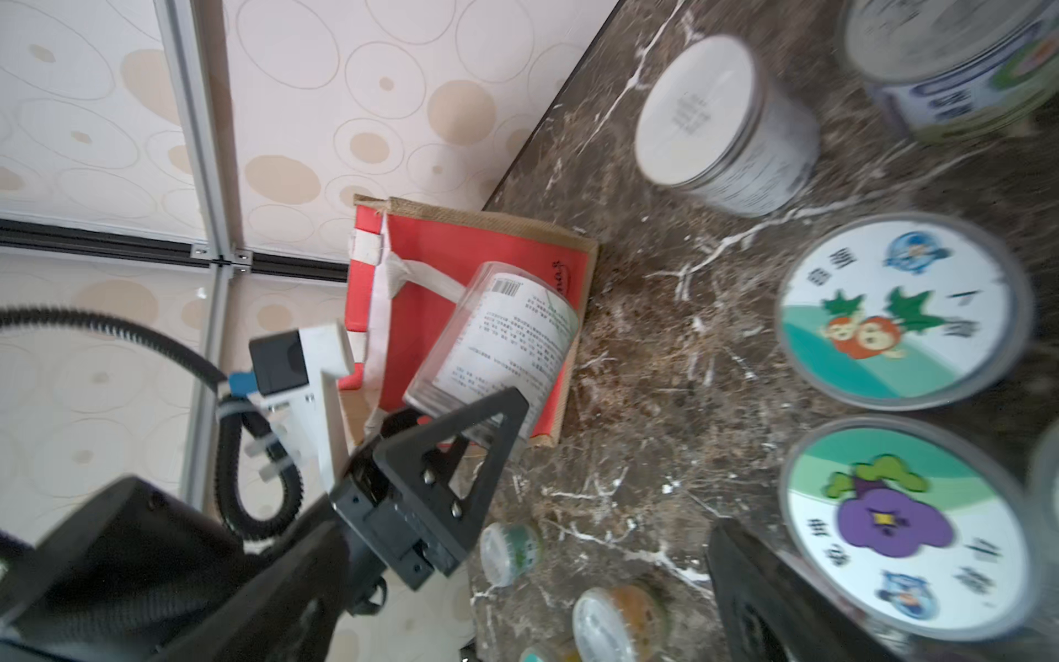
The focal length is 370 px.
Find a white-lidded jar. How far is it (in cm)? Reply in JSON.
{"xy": [726, 136], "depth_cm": 21.8}
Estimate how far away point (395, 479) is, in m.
0.17
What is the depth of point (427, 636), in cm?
68.1
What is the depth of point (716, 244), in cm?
32.4
